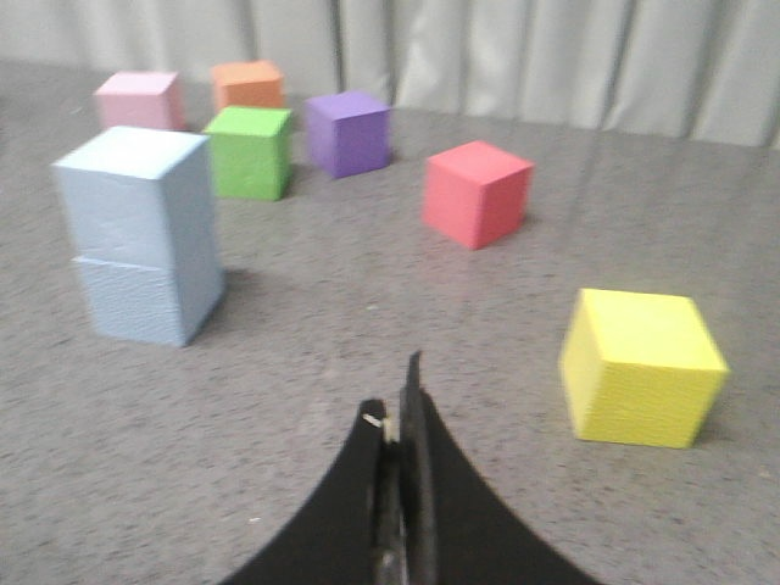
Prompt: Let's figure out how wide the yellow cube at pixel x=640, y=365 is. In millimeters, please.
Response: 97

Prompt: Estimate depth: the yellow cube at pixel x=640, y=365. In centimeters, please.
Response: 29.7

